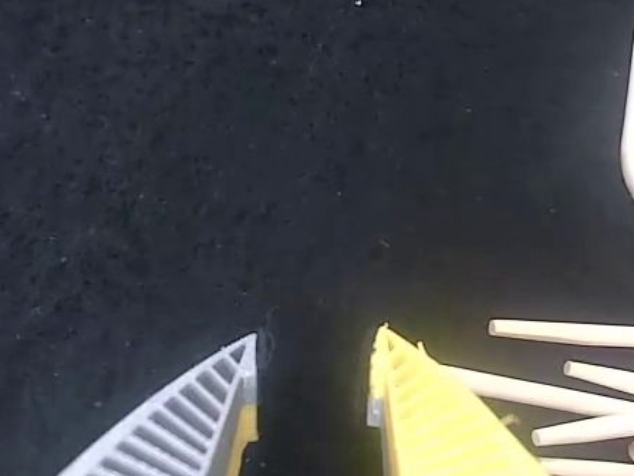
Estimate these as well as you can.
Operator: The point at column 12, row 452 or the chopsticks at column 633, row 385: which one is farther away from the camera?
Robot: The chopsticks at column 633, row 385 is the farther one.
Operator: Checking: how far is the point at column 543, row 240 from my camera right now? (Unit: cm) No need to be exact.
Robot: The depth is 17 centimetres.
Operator: Depth reading at the point at column 451, row 61? (Unit: cm) No need to be exact.
Robot: I'd estimate 17 centimetres.
Operator: how far the chopsticks at column 633, row 385 from the point at column 23, row 331
(Unit: cm) No need to be exact.
Robot: About 15 centimetres apart.
